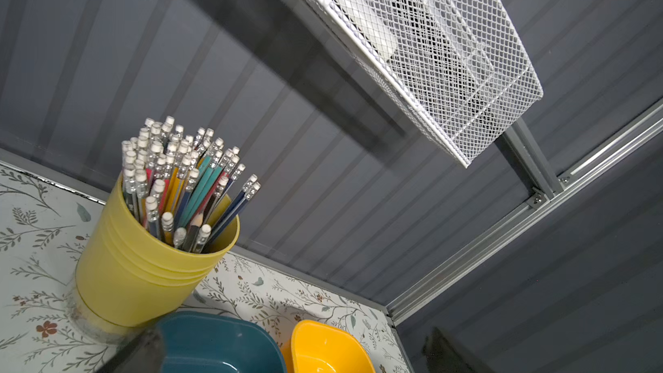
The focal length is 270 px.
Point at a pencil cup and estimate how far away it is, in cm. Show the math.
Location: (135, 278)
Endpoints: (91, 237), (195, 286)
Size in pixels = √((195 - 91)² + (286 - 237)²) = 115 px
Real size ≈ 9.6 cm
Depth = focal length · real size / size in pixels = 270 · 9.6 / 115 = 22.5 cm
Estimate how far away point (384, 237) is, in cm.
59.7
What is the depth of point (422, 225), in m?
0.596
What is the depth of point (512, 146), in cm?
48.9
